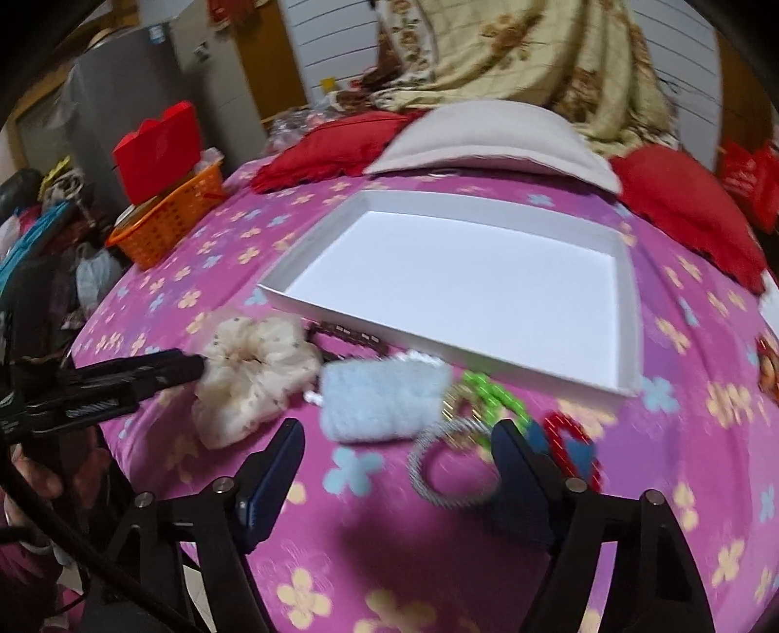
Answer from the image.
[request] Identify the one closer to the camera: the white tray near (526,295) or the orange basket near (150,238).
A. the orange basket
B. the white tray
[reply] B.
